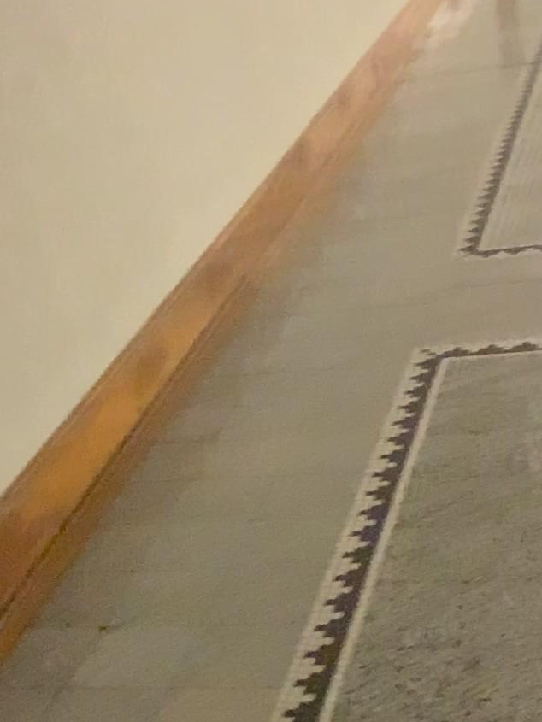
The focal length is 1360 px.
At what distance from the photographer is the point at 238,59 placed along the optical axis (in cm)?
424

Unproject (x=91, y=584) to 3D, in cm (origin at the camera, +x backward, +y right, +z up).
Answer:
(-263, -35, -44)

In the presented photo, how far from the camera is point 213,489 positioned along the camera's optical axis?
2914 millimetres

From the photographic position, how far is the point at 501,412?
303cm

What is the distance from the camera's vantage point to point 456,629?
229 cm

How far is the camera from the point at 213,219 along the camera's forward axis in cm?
391

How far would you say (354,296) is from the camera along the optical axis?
3.86 meters

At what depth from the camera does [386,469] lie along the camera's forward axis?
286 centimetres

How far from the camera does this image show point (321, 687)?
219 cm

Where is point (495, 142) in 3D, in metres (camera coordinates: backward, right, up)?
(-4.96, 0.80, 0.77)

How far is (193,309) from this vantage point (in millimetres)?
3670
